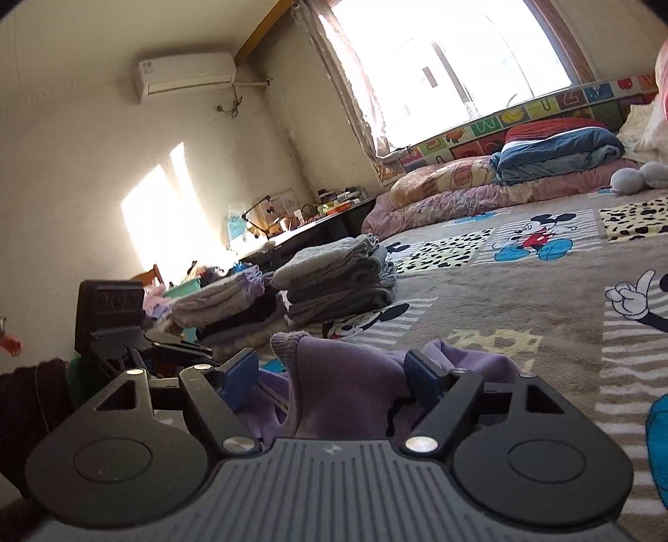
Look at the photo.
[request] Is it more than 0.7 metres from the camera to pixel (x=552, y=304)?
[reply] Nope.
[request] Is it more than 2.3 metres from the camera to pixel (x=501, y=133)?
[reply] Nope.
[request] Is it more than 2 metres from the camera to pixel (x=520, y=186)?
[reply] Nope.
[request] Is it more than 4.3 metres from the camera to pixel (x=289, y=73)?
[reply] Nope.
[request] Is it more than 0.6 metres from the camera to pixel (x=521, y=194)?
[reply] Yep.
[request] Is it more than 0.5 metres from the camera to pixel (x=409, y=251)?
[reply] Yep.
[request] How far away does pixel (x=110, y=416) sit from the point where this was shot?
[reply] ~0.054 metres.
